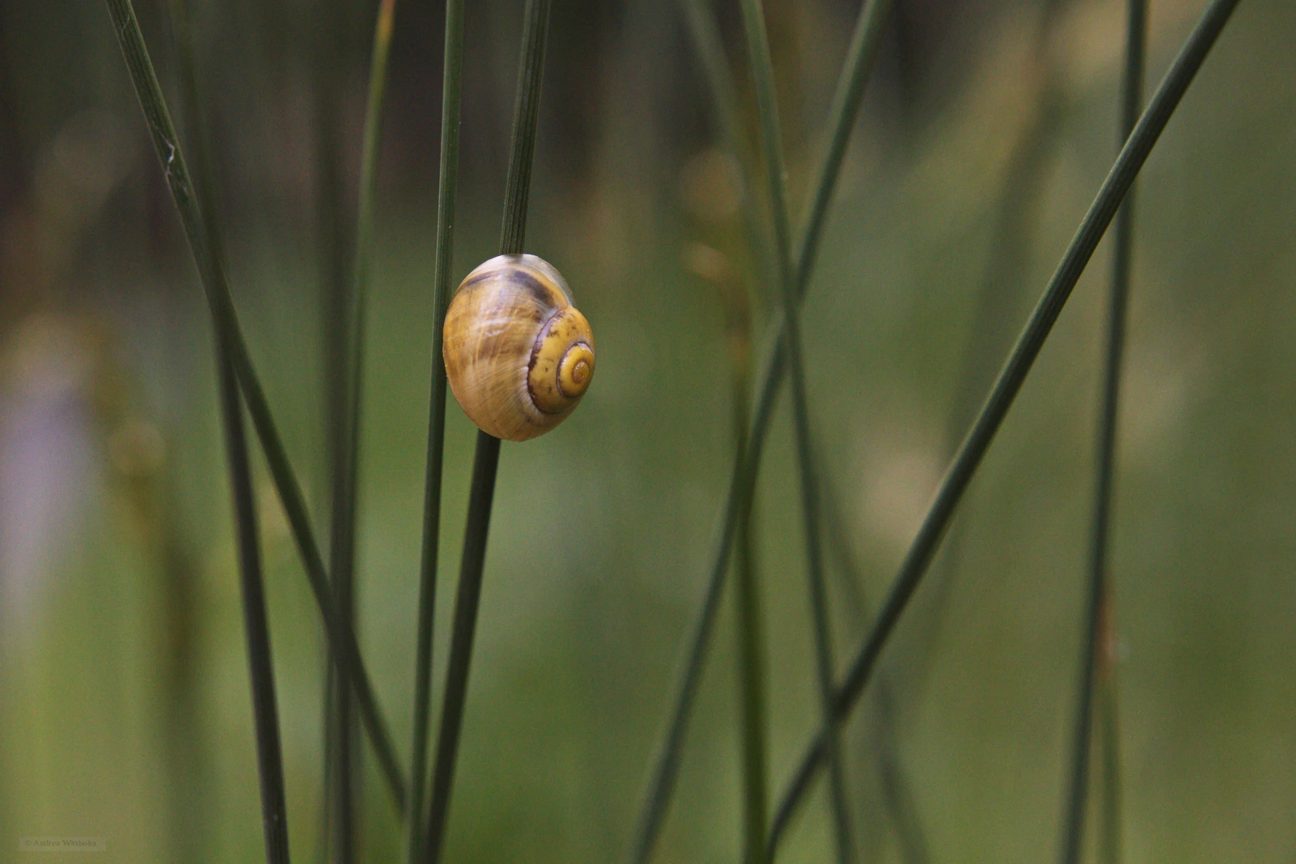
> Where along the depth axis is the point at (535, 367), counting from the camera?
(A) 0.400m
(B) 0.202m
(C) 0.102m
C
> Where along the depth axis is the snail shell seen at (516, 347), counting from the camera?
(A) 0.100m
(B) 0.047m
A
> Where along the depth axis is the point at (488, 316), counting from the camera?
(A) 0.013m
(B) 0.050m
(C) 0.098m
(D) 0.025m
C
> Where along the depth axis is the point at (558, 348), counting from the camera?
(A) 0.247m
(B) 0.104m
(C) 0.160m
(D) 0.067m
B
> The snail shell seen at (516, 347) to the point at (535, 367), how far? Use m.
0.003m
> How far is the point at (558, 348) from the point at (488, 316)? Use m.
0.009m
